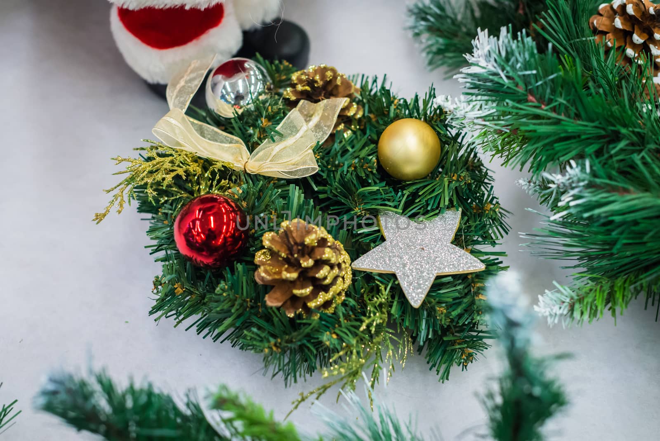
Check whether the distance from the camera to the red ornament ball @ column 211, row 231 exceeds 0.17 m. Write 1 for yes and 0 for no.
1
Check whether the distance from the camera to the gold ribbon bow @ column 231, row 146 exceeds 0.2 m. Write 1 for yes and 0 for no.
1
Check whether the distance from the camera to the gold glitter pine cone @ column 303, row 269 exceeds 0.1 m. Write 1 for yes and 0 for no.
1
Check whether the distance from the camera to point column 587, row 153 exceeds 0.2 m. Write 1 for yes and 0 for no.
1
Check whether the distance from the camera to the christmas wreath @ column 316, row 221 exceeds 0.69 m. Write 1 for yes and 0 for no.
0
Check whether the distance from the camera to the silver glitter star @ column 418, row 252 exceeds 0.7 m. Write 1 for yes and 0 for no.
0
